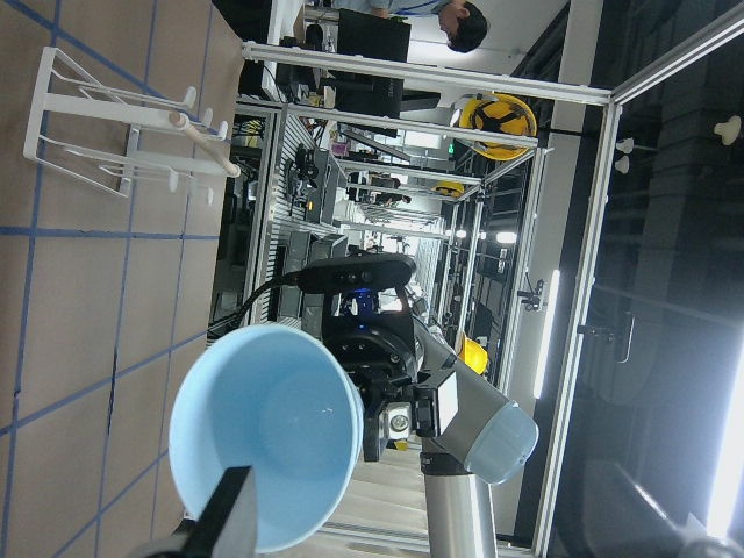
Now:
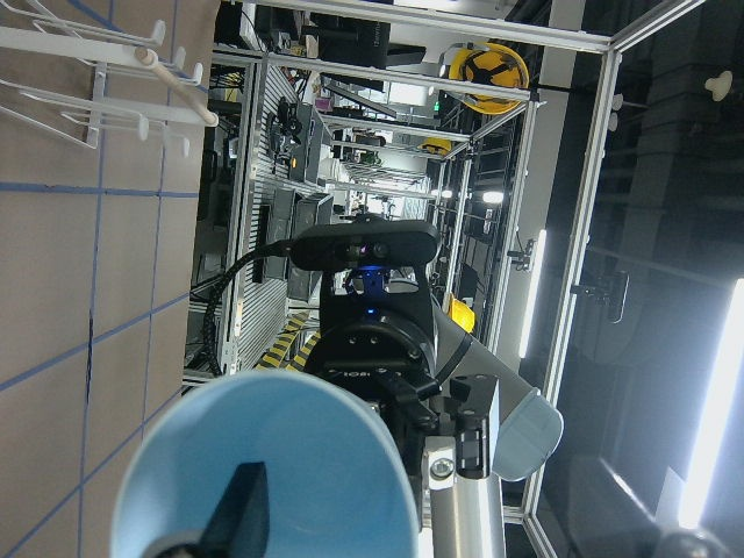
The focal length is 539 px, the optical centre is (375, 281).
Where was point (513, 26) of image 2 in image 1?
[517, 81]
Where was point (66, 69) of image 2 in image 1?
[105, 127]
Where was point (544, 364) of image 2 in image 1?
[556, 403]
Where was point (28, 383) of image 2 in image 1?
[57, 414]
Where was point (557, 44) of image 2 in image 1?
[559, 97]
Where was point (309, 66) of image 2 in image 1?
[327, 116]
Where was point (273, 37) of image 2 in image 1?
[293, 89]
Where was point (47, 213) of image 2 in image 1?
[81, 256]
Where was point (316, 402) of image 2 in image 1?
moved
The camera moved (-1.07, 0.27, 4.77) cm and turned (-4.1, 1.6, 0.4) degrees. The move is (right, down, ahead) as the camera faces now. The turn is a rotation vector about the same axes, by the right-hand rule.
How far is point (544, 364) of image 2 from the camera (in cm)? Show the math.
Same point in image 1: (556, 403)
Lens distortion: small
Without the rotation = (556, 403) rotated by (4.1, -1.6, -0.4) degrees = (538, 361)
Shift in x = 538 - 544 = -6 px, too small to triangulate
Estimated depth: about 140.1 cm
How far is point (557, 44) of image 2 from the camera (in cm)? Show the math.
Same point in image 1: (559, 97)
Lens distortion: small
Without the rotation = (559, 97) rotated by (4.1, -1.6, -0.4) degrees = (546, 53)
Shift in x = 546 - 557 = -11 px
Pixels from centre = 546 - 375 = 171 px
Depth = (focal length * move right - pixels from centre * move ahead) / shift = (539 * (-1.07) - 171 * 4.77) / (-11) = (-576.73 - 815.67) / (-11) = -1392.4 / (-11) = 126.6 cm
